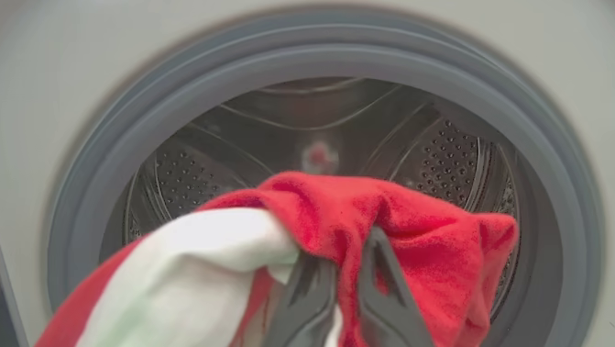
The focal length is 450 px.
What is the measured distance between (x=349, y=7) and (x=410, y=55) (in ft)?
0.111

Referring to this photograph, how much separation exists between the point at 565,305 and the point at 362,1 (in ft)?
0.617

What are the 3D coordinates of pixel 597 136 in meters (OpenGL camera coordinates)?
(0.143, 0.019, -0.212)

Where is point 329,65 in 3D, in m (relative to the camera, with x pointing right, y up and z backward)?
(0.010, 0.048, -0.203)

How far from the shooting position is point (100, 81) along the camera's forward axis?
20.4 centimetres

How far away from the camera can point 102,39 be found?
0.658ft

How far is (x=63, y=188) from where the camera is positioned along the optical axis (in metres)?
0.216

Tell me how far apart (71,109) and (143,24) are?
0.164 feet

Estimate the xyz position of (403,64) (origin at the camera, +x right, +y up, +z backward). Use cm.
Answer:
(4.4, 4.9, -20.1)

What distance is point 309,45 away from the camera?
0.201 m

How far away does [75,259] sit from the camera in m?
0.230

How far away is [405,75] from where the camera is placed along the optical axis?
0.205m

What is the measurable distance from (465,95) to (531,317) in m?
0.142

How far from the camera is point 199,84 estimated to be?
204 mm

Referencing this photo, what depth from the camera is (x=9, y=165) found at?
0.212m

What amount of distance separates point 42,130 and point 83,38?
4.6cm

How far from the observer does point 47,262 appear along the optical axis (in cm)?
23.0

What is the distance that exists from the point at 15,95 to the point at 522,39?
0.228 meters
